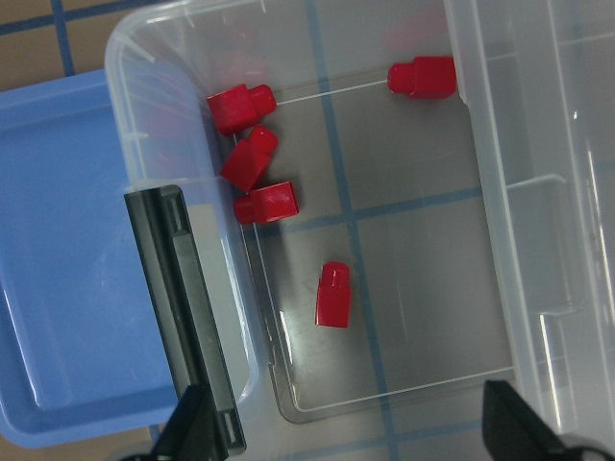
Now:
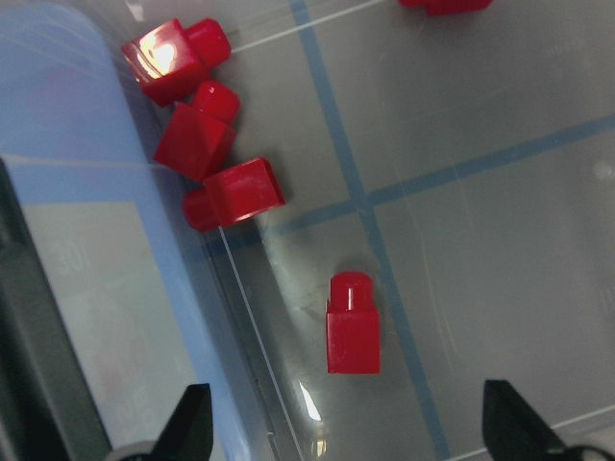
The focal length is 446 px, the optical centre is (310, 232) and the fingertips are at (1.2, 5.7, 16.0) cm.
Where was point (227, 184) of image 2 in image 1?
[265, 197]
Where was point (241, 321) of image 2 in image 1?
[260, 286]
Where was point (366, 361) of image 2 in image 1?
[339, 320]
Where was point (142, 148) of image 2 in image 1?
[212, 165]
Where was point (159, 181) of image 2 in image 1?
[220, 189]
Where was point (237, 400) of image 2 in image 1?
[255, 336]
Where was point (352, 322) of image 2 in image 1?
[333, 294]
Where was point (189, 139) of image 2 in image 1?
[244, 164]
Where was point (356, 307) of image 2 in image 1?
[337, 285]
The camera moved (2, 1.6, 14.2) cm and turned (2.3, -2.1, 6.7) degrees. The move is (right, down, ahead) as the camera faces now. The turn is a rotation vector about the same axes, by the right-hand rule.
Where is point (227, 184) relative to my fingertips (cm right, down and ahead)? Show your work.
Match in image 1: (265, 197)
Lens distortion: small
With the camera's turn undone = (265, 197) rotated by (-2.3, 2.1, -6.7) degrees = (279, 220)
Disparity in x = 279 - 227 = 52 px
Pixels from centre = 279 - 310 = -31 px
Depth = (focal length * move right - pixels from centre * move ahead) / disparity = (446 * 2 - (-31) * 14.2) / 52 = (892 - (-440.2)) / 52 = 1332.2 / 52 = 25.6 cm
Right of the camera = (x - centre x) * depth / focal length = (227 - 310) * 25.6 / 446 = -4.8 cm
Down from the camera = (y - centre y) * depth / focal length = (184 - 232) * 25.6 / 446 = -2.8 cm
Offset = (right, down, depth) - fingertips = (-4.8, -2.8, 25.6) - (1.2, 5.7, 16.0) = (-6.0, -8.5, 9.6) cm
Between the fingers? no
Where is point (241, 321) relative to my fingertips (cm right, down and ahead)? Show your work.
Match in image 1: (260, 286)
Lens distortion: small
With the camera's turn undone = (260, 286) rotated by (-2.3, 2.1, -6.7) degrees = (284, 309)
Disparity in x = 284 - 241 = 43 px
Pixels from centre = 284 - 310 = -26 px
Depth = (focal length * move right - pixels from centre * move ahead) / disparity = (446 * 2 - (-26) * 14.2) / 43 = (892 - (-369.2)) / 43 = 1261.2 / 43 = 29.3 cm
Right of the camera = (x - centre x) * depth / focal length = (241 - 310) * 29.3 / 446 = -4.5 cm
Down from the camera = (y - centre y) * depth / focal length = (321 - 232) * 29.3 / 446 = 5.8 cm
Offset = (right, down, depth) - fingertips = (-4.5, 5.8, 29.3) - (1.2, 5.7, 16.0) = (-5.7, 0.1, 13.3) cm
Between the fingers? no
